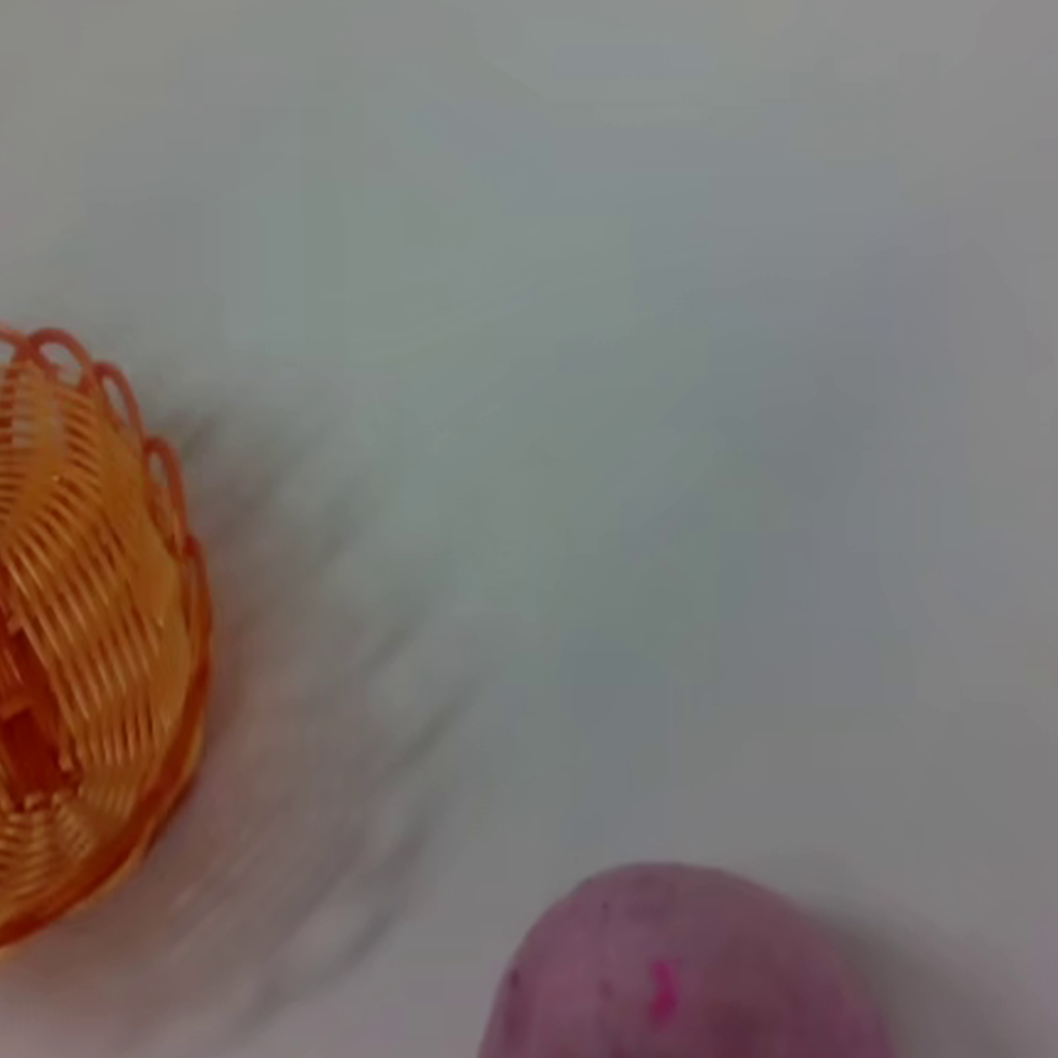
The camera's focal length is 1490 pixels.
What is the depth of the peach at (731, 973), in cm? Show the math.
Physical size ≈ 5.5 cm
Endpoints: (508, 973), (857, 973)
Apparent size = 857 - 508 = 349 px
Distance from the camera = focal length * physical size / apparent size = 1490 * 5.5 / 349 = 23.5 cm
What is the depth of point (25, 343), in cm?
36.9
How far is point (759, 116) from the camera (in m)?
0.393
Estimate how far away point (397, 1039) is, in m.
0.279
